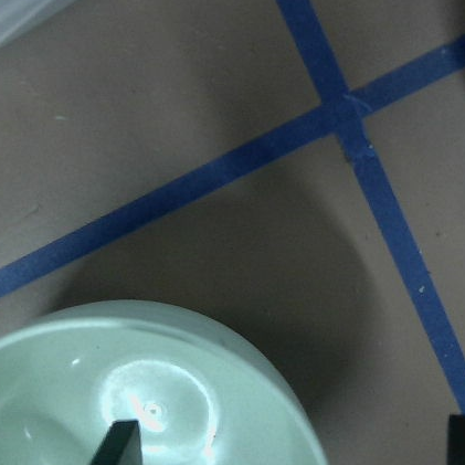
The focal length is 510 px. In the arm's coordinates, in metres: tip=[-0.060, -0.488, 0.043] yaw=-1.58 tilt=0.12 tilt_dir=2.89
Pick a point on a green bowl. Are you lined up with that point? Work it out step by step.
Green bowl: pixel (13, 425)
Going straight down, the gripper lands at: (285, 361)
Gap right in the picture ~ -0.105 m
Gap up in the picture ~ -0.017 m
Picture right, in the arm's axes = (cos(yaw), sin(yaw)) = (cos(-1.58), sin(-1.58)) = (-0.009, -1.000)
Picture up, in the arm's axes = (-sin(yaw), cos(yaw)) = (1.000, -0.009)
Move = gap right * picture right + gap up * picture up = -0.105 * (-0.009, -1.000) + (-0.017) * (1.000, -0.009) = (-0.016, 0.105) m
Target = tip + move = (-0.060, -0.488) + (-0.016, 0.105) = (-0.076, -0.383) m
Distance to move = sqrt((-0.016)**2 + 0.105**2) = 0.106 m
Lined up (within 0.02 m)? 0.106 >= 0.02, so no
